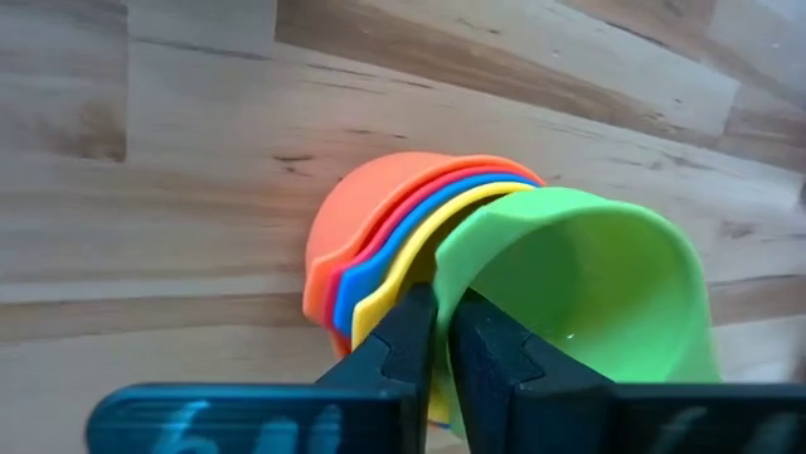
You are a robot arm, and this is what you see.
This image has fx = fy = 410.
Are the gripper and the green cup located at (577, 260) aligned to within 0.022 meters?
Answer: no
